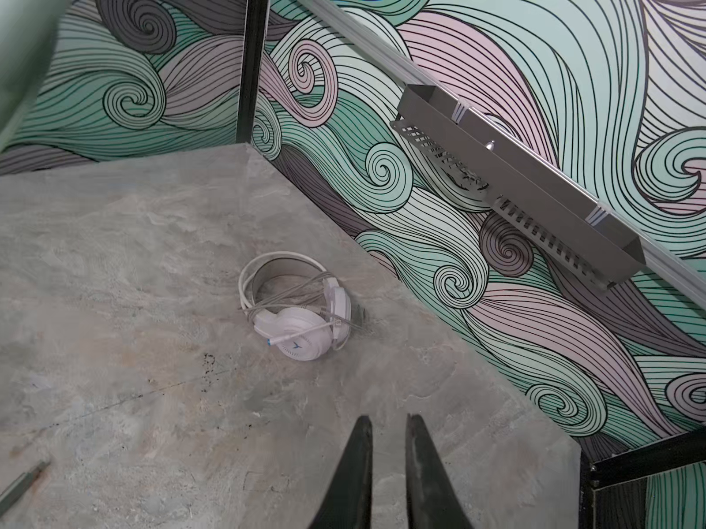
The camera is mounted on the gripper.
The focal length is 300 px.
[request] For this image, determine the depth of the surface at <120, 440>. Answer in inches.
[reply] approx. 15.8 in
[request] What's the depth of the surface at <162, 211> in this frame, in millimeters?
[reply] approx. 644 mm
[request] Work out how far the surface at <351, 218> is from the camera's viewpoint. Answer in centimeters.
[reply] approx. 80.8 cm
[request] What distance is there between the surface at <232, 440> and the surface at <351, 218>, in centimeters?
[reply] approx. 53.3 cm
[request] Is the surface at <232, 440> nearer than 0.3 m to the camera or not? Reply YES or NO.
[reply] NO
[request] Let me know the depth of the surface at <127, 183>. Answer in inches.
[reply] approx. 26.0 in
